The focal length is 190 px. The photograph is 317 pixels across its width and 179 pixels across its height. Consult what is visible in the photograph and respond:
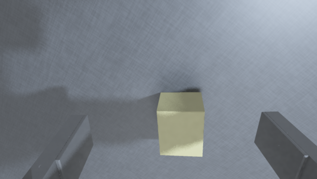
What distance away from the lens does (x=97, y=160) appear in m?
0.245

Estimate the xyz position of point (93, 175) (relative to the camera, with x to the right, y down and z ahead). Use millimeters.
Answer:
(-90, 118, 259)

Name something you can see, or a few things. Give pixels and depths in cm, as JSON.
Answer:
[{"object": "block", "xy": [181, 124], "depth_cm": 16.1}]

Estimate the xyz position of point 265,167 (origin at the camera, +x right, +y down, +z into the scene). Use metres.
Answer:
(0.123, 0.090, 0.218)

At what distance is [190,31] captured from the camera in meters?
0.160

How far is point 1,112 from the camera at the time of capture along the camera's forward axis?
22.6 cm

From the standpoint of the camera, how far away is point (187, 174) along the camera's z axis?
23.7 cm

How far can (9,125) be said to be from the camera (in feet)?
0.768

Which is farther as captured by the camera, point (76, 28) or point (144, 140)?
point (144, 140)

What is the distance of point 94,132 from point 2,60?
120 millimetres

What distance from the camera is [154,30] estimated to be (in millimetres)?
162

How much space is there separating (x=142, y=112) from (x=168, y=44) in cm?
7.9

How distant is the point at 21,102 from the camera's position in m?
0.215

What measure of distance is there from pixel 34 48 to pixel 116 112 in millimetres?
102

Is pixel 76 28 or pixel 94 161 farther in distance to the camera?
pixel 94 161

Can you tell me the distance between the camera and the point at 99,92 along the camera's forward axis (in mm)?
197

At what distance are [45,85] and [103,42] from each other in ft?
0.278

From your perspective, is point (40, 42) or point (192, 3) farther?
point (40, 42)
